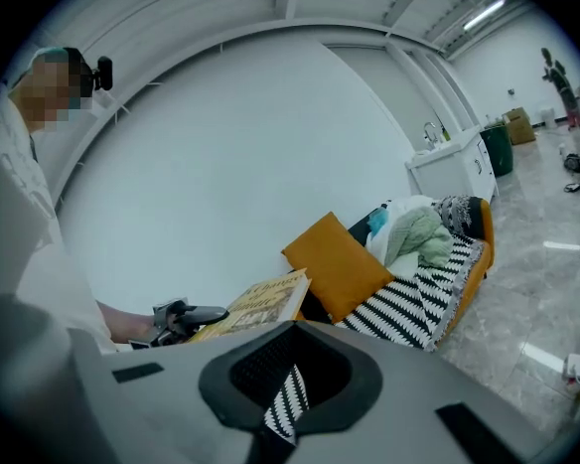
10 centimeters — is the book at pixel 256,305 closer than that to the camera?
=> No.
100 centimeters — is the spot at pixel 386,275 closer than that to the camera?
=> Yes.
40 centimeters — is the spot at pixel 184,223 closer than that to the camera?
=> No.
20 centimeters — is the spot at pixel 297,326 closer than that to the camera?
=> Yes.
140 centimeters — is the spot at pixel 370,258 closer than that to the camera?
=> Yes.
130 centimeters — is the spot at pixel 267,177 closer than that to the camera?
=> Yes.
